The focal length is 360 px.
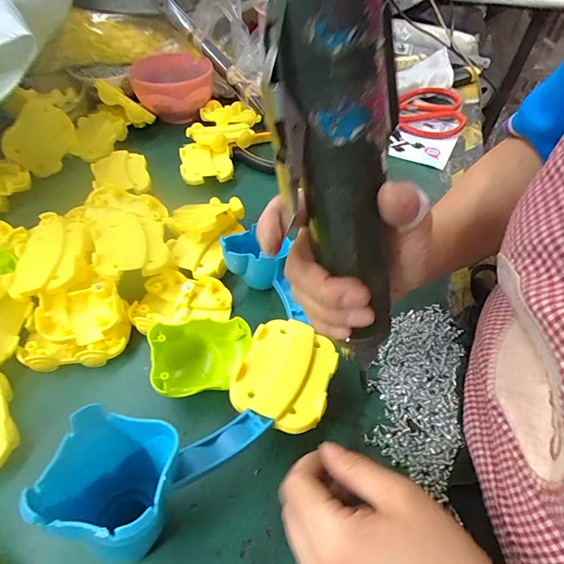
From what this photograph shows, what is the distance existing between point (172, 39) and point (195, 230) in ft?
1.30

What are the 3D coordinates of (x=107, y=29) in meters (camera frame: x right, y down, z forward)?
(-0.234, -0.339, 0.483)

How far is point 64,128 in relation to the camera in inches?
17.26

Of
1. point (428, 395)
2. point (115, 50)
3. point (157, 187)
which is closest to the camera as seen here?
point (428, 395)

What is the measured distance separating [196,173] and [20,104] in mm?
206

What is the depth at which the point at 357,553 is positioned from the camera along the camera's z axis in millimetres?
158

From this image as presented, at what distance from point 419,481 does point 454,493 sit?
22 mm

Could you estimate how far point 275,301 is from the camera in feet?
1.12

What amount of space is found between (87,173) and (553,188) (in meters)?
0.47

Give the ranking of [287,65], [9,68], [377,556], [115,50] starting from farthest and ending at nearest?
[115,50], [9,68], [377,556], [287,65]

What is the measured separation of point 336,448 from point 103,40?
1.882 ft

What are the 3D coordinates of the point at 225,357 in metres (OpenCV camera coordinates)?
(-0.046, 0.062, 0.293)

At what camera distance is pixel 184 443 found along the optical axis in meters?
0.27

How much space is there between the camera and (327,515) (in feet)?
0.57

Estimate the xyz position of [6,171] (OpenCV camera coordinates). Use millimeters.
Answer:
(-311, -125, 407)

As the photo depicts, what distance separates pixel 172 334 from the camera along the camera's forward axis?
290 millimetres

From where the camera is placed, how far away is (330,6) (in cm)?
12.1

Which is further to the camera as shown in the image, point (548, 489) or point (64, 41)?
point (64, 41)

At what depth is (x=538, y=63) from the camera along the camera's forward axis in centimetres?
107.5

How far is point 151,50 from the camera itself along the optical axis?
55.2 cm

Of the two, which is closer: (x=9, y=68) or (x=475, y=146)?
(x=9, y=68)

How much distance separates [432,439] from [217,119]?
18.28 inches

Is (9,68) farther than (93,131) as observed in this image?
No
